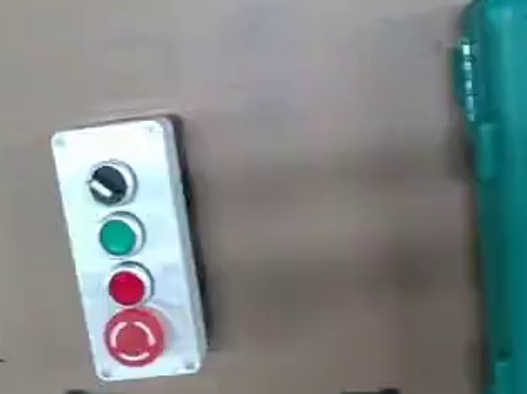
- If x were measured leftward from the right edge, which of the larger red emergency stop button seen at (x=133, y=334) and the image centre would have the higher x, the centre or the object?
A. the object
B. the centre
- A
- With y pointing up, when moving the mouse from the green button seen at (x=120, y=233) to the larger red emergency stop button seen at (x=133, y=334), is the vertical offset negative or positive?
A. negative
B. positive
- A
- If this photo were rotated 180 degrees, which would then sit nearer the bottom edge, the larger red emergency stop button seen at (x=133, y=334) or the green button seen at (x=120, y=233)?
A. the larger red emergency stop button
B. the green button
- B
